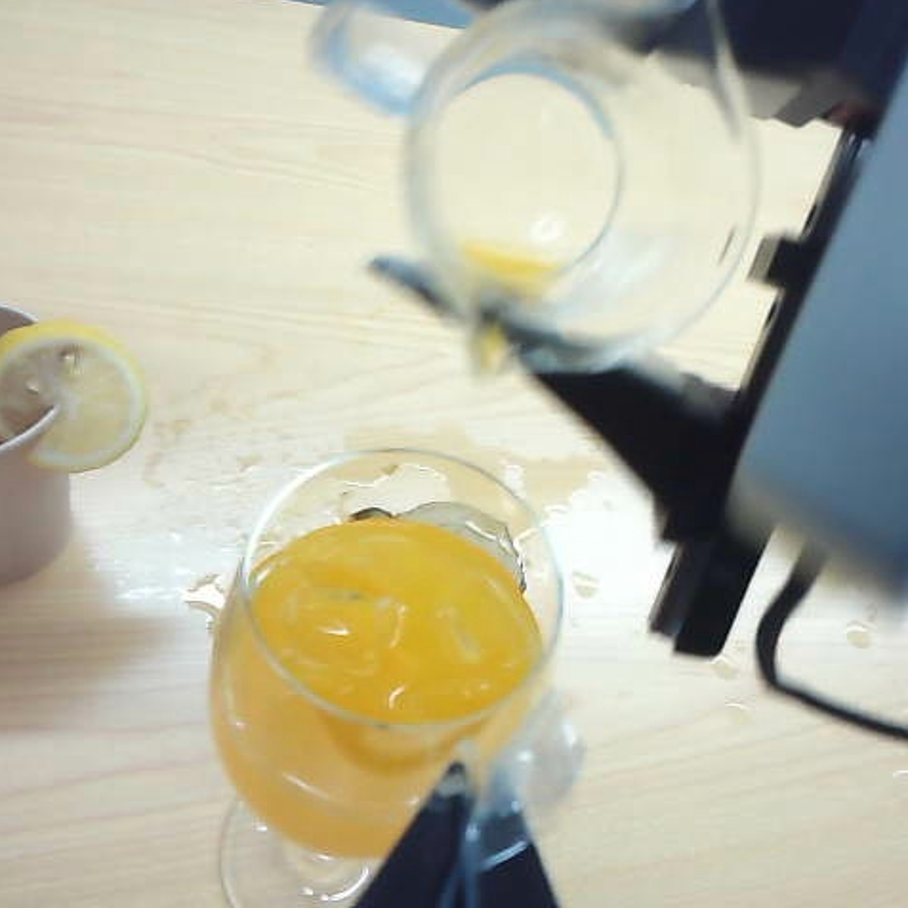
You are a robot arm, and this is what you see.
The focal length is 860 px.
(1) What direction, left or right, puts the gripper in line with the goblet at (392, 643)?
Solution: That's left.
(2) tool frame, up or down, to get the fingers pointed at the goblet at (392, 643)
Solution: In the tool frame, pointing straight at the goblet at (392, 643) requires the gripper to move down.
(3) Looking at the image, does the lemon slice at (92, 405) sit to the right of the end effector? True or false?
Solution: False.
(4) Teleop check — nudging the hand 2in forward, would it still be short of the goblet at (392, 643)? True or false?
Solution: True.
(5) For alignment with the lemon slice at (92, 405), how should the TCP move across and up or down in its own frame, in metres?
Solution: The gripper should go 0.154m to the left and 0.052m down.
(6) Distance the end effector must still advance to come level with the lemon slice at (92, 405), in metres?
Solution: The lemon slice at (92, 405) is 0.205m ahead.
